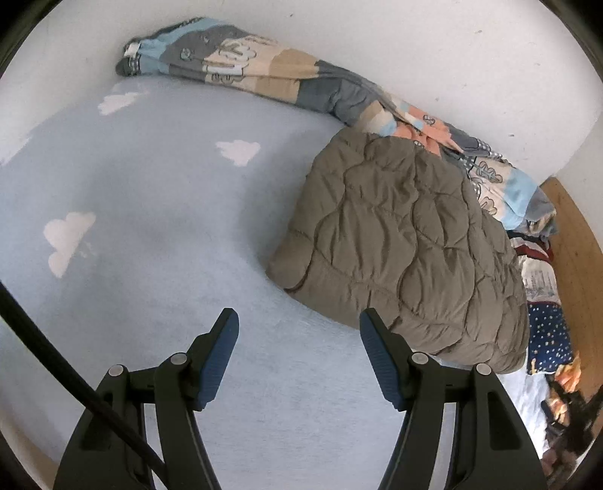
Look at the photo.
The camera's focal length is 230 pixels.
1. Where along the depth axis is pixel [302, 255], counting from the camera? Answer in cm.
20.3
2. Tell me the distance between the camera and pixel [391, 238]. Answer in cm.
22.4
3. For this image, determine the depth of pixel [199, 201]. Answer in cm.
27.6
4. How far back from the lens is pixel [411, 75]? Answer in cm.
69.5
5. Judging from the image, how far is pixel [294, 220] from pixel [478, 237]? Answer in cm.
27.4
6. Pixel [478, 237] and pixel [375, 229]: which of them is farther from the lens?
pixel [478, 237]
7. Calculate the distance from pixel [375, 229] to pixel [411, 75]. Answer in cm.
95.7
8. Checking: how far is pixel [294, 220] from my camera right now? Answer in cm.
22.3
